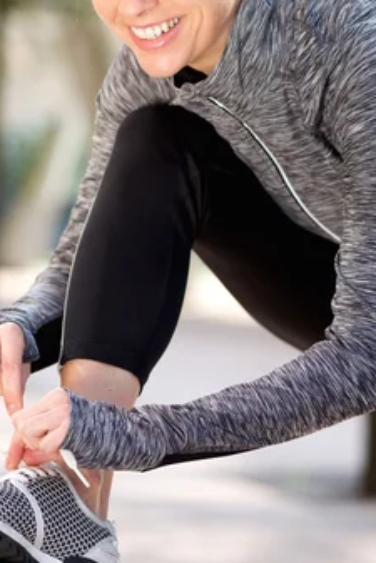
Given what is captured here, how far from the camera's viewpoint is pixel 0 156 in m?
10.3

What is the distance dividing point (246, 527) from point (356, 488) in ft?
3.39

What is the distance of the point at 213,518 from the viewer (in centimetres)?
591

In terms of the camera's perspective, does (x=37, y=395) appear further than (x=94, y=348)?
Yes

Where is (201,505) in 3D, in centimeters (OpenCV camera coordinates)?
(5, 85, 621)

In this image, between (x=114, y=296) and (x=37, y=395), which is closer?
(x=114, y=296)

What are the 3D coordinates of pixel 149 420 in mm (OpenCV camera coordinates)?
(-42, 152, 1777)

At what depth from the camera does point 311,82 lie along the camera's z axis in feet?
6.56

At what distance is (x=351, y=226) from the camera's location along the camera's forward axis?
192 centimetres

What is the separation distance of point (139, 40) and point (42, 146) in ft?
91.8

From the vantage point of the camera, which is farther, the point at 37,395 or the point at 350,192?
the point at 37,395

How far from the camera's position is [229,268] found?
2.38 meters

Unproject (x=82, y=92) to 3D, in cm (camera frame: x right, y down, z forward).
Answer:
(-108, -194, 1655)

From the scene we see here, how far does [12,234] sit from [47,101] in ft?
23.9

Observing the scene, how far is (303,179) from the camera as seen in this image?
84.5 inches

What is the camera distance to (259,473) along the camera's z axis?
708 cm

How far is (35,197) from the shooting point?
95.0 ft

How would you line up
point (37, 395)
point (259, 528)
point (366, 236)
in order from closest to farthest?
point (366, 236) → point (259, 528) → point (37, 395)

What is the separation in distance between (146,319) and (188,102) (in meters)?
0.31

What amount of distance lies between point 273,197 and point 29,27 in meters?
13.5

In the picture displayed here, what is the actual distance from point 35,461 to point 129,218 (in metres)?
0.34

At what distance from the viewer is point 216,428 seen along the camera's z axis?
1799 millimetres

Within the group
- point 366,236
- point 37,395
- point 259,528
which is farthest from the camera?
point 37,395
